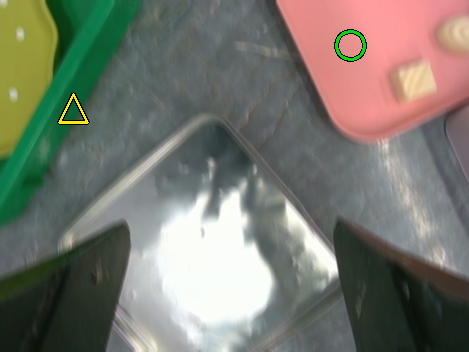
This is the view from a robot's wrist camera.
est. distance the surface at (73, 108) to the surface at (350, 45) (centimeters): 21.8
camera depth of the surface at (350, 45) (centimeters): 27.6
